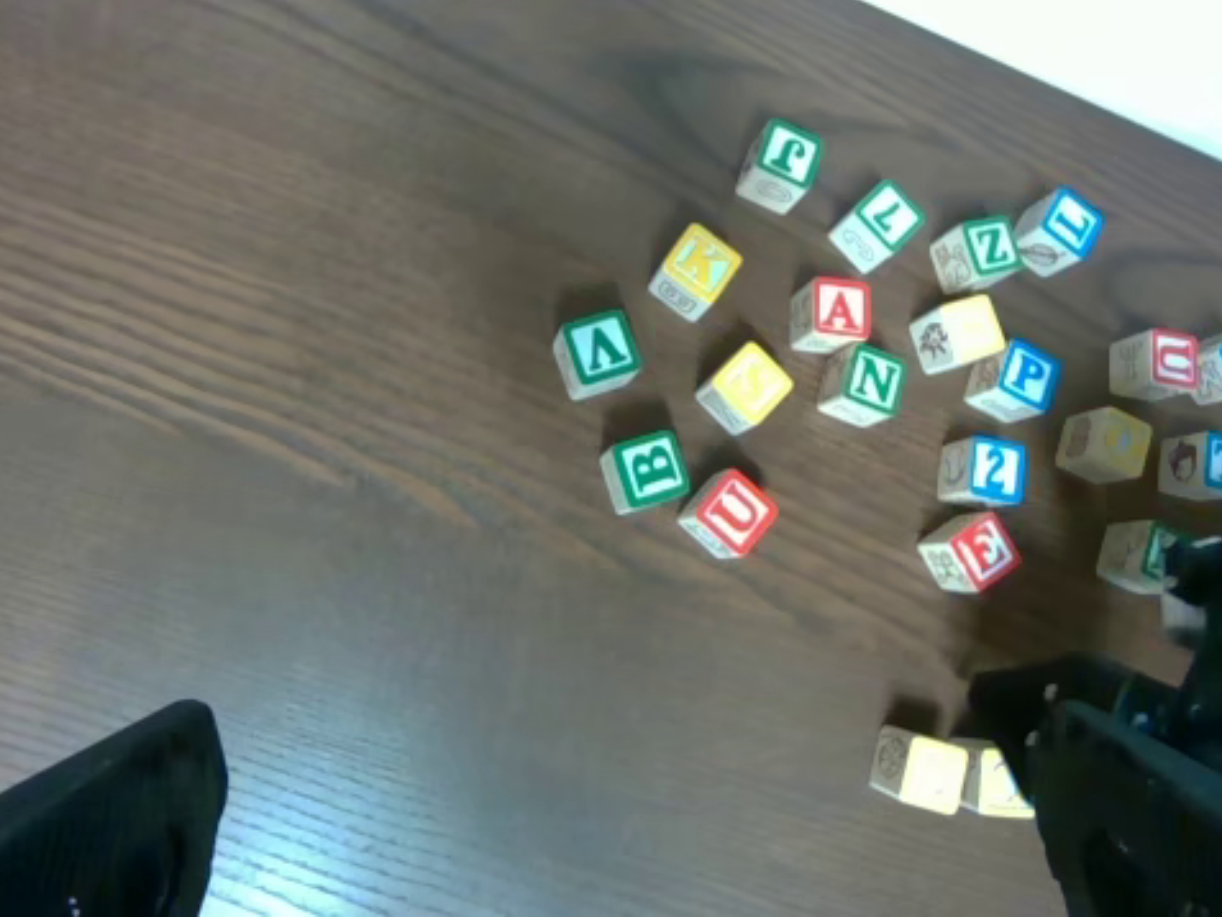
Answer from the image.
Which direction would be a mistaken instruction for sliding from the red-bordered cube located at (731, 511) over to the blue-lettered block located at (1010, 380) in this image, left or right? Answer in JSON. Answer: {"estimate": "left"}
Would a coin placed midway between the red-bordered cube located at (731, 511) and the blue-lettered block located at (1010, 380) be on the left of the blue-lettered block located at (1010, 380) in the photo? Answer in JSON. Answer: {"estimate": "yes"}
